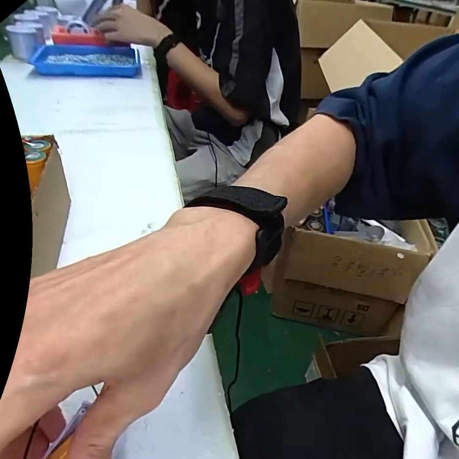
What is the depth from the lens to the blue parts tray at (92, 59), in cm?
73.2
